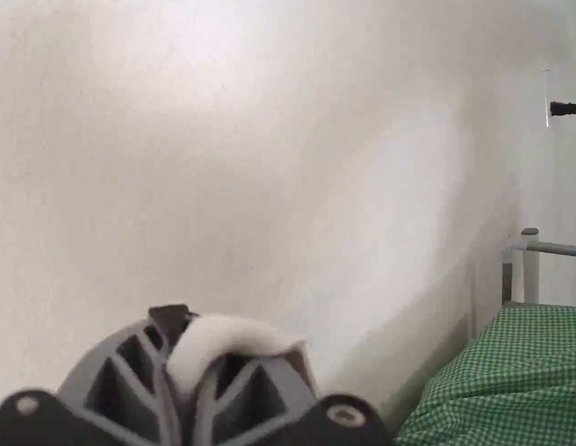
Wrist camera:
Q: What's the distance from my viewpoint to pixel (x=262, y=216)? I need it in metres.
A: 0.328
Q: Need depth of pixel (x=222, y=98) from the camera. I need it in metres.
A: 0.289
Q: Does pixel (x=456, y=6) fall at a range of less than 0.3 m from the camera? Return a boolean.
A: false
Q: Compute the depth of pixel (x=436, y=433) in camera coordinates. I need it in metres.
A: 0.430
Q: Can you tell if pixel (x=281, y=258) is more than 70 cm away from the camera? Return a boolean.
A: false
